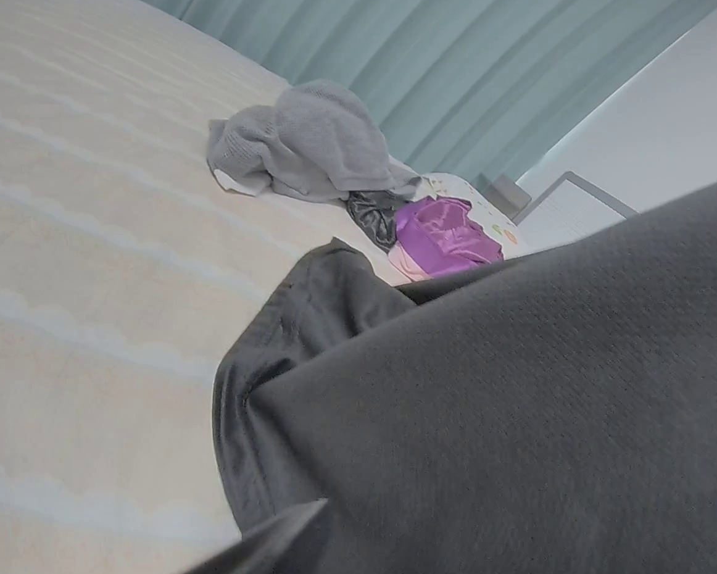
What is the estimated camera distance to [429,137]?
1.453 meters

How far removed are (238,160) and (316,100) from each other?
0.452ft

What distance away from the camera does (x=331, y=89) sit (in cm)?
39.4

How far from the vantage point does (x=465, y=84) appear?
1284mm

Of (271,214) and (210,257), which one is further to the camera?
(271,214)

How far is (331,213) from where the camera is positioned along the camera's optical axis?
41.3 centimetres

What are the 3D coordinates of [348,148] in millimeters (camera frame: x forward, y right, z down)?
(396, -18, -171)

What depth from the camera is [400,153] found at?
149.7 centimetres

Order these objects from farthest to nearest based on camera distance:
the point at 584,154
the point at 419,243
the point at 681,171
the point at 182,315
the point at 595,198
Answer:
the point at 584,154
the point at 595,198
the point at 681,171
the point at 419,243
the point at 182,315

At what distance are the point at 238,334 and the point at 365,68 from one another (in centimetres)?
142.7

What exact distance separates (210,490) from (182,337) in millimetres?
82

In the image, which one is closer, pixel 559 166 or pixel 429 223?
pixel 429 223

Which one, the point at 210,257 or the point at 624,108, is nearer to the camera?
the point at 210,257

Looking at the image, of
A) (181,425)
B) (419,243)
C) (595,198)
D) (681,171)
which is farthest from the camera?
(595,198)

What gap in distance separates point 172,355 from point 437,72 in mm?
1518

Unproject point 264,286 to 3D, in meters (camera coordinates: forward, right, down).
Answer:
(0.239, -0.069, -0.002)

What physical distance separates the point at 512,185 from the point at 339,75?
930 millimetres

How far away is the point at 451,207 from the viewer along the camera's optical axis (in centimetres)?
43.6

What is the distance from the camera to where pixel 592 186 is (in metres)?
1.005

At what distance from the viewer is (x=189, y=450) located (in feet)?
0.414

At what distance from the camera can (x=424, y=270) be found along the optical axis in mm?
400

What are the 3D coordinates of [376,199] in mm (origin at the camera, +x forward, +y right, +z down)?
(455, 22, -123)

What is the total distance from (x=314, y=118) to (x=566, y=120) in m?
1.582
